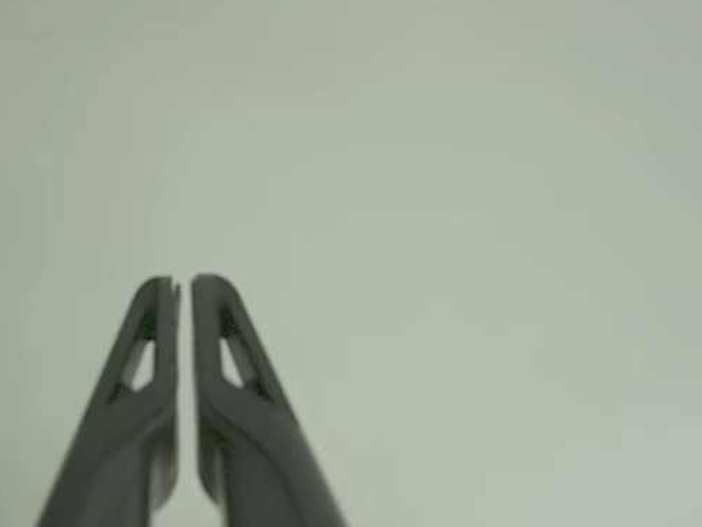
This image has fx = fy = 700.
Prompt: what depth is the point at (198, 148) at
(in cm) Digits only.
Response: 63.9

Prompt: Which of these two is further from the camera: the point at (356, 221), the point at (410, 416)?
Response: point at (410, 416)

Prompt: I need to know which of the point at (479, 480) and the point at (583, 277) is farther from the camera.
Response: point at (479, 480)

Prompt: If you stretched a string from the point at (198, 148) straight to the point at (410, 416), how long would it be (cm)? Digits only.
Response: 42.6

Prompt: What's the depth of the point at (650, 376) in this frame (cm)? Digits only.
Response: 89.7

